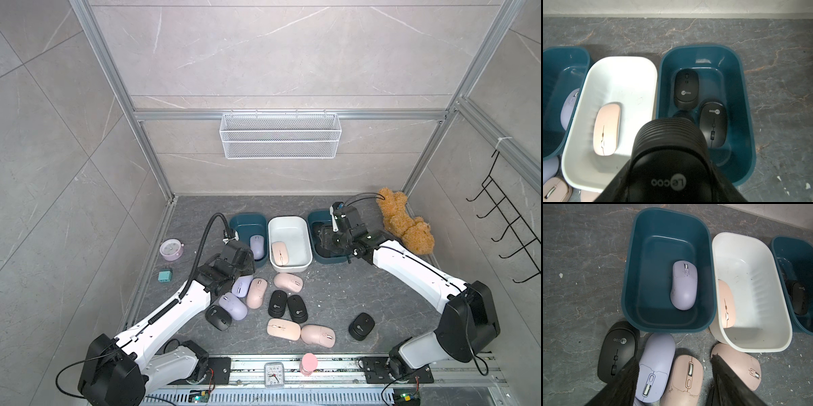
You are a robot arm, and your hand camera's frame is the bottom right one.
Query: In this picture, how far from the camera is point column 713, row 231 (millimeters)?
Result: 345 mm.
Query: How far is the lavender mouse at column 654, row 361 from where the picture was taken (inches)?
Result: 7.7 in.
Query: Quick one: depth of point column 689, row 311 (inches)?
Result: 10.2 in.
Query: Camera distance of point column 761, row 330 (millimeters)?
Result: 282 mm.
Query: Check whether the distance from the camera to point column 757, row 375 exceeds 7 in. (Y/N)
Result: Y.
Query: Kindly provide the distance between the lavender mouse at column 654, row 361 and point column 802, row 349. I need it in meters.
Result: 0.383 m.
